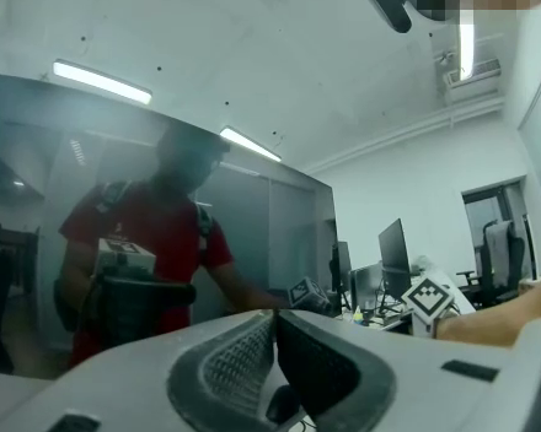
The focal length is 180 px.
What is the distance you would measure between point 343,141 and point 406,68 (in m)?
1.807

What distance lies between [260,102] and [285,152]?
1374 mm

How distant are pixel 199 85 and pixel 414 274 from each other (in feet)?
12.535

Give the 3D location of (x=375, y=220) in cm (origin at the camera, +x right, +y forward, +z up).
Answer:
(176.9, 287.6, -7.3)

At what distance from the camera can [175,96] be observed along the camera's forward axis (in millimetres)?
2237

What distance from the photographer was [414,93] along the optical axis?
2282 mm

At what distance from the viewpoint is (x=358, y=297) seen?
38.74 inches

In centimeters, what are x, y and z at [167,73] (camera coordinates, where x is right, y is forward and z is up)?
(-134.3, 188.3, 187.6)

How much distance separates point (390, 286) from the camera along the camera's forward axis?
877 mm

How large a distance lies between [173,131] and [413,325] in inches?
16.12

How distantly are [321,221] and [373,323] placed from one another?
2.430 feet

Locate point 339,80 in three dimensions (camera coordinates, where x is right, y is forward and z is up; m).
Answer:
(0.992, 2.212, 1.950)

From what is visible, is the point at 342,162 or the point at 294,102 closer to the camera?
the point at 294,102

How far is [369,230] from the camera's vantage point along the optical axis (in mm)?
2924

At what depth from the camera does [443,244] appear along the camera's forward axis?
6.751 ft

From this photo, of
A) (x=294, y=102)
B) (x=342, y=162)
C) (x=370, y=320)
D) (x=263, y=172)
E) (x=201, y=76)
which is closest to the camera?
(x=263, y=172)

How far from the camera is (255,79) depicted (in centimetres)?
219.9

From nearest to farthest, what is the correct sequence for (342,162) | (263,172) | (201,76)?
(263,172)
(201,76)
(342,162)

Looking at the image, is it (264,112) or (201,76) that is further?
(264,112)

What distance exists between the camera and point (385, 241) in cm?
97.2

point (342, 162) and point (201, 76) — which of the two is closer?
point (201, 76)

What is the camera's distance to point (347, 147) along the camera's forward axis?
3484 mm

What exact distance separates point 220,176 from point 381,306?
3.784 feet
